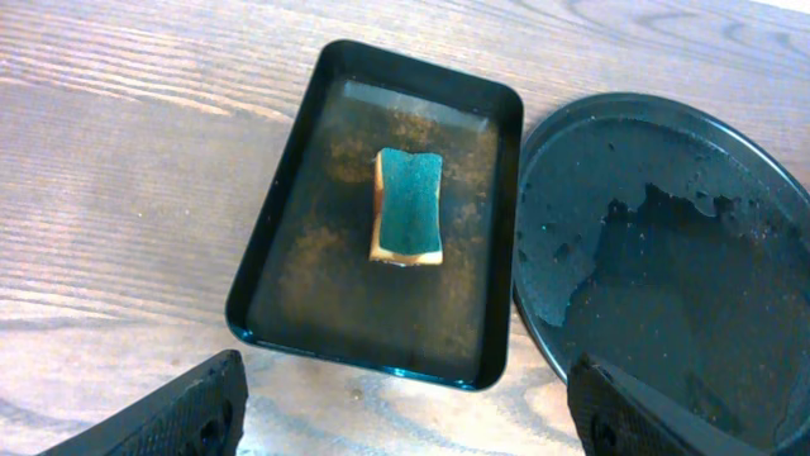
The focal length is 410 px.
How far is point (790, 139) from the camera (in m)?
0.49
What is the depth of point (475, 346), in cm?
31.2
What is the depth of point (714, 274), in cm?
38.5
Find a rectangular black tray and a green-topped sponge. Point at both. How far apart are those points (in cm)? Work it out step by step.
Rectangular black tray: at (409, 322), depth ≈ 31.0 cm
Green-topped sponge: at (406, 240), depth ≈ 30.8 cm
Offset across the image ≈ 6.2 cm
Depth offset = 31.0 - 30.8 = 0.2 cm
Straight-line distance = √(offset across the image² + depth offset²) = √(6.2² + 0.2²) = 6.2 cm
